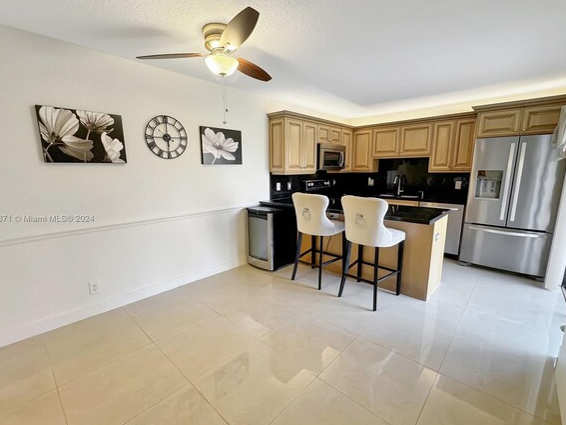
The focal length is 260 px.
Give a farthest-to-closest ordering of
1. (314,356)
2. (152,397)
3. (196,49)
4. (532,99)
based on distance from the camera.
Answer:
1. (532,99)
2. (196,49)
3. (314,356)
4. (152,397)

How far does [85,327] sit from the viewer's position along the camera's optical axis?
233cm

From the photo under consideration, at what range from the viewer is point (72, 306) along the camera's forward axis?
2392 millimetres

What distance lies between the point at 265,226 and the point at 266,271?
2.02 ft

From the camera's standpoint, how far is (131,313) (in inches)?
100

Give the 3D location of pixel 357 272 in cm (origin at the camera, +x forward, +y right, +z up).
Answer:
(322, 92, -74)

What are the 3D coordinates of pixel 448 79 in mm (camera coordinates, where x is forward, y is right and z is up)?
(3038, 1901, 1516)

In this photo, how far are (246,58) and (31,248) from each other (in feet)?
8.07

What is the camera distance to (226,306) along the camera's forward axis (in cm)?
266

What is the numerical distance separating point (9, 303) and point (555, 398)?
3887 mm

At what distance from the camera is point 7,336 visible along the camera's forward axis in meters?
2.10

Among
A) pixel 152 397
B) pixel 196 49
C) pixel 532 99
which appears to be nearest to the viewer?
pixel 152 397

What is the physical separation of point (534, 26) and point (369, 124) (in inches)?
135

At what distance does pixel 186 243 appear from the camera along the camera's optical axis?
10.4ft

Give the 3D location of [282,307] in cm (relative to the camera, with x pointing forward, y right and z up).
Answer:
(264, -1, -96)

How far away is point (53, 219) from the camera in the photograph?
2247mm

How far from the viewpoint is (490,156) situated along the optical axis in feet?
11.1

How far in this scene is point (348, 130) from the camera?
4951 millimetres

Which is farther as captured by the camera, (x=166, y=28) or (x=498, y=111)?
(x=498, y=111)

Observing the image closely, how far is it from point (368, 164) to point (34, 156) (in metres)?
4.65

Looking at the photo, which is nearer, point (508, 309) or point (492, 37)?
point (492, 37)

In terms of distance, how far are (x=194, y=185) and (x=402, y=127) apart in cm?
354

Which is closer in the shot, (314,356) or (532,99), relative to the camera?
(314,356)
